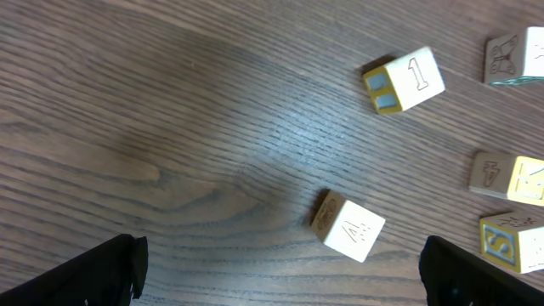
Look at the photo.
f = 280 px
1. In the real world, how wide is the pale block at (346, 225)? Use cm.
About 3.9 cm across.
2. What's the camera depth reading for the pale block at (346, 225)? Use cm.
Somewhere near 16.4 cm.
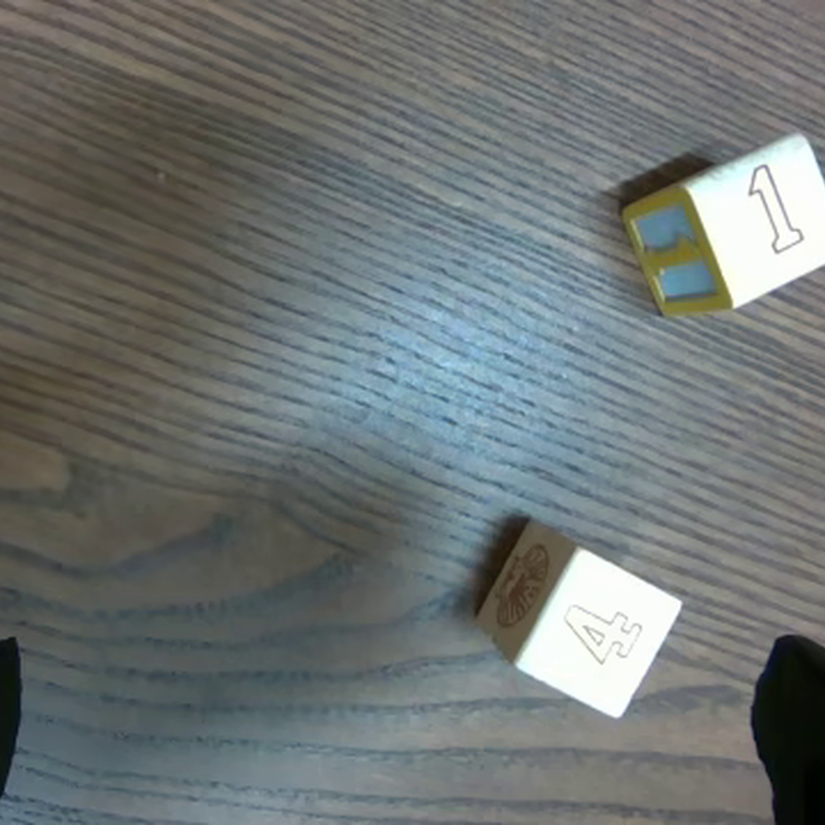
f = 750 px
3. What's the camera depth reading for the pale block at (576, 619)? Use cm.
Somewhere near 16.3 cm.
